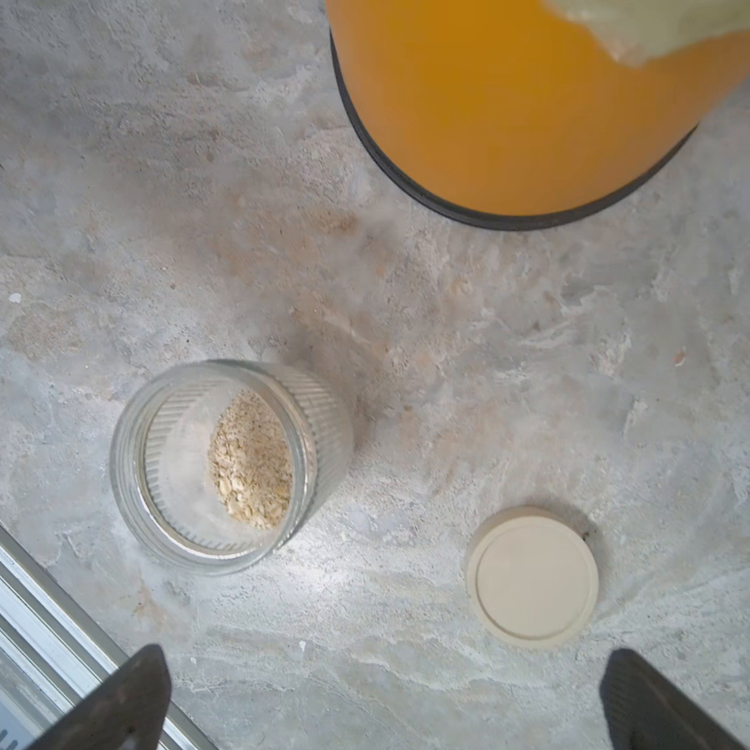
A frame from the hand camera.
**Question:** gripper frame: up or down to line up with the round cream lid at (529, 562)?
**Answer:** down

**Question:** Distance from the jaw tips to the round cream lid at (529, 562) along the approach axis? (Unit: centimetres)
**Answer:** 14.9cm

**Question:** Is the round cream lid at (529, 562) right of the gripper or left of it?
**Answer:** right

